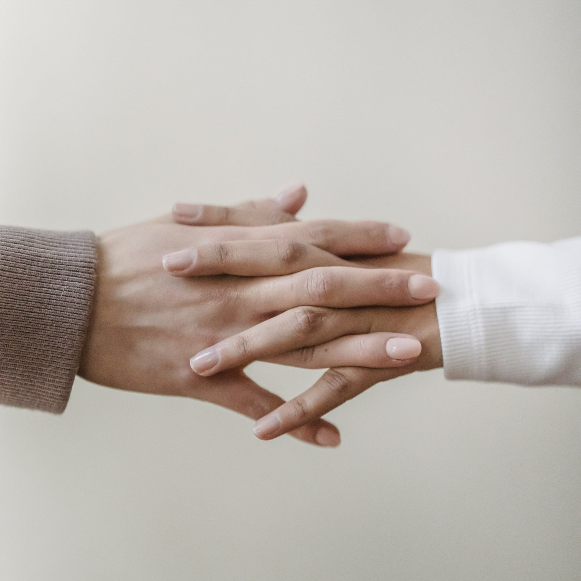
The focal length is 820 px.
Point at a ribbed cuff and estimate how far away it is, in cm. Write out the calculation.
Location: (457, 316)
Edge pixels: (448, 251), (465, 377)
Size in pixels = sqrt((465 - 448)^2 + (377 - 251)^2) = 127 px
Real size ≈ 6.5 cm
Distance = focal length * real size / size in pixels = 820 * 6.5 / 127 = 42.0 cm
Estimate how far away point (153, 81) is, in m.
0.566
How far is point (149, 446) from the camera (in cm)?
56.1
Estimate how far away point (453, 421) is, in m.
0.577
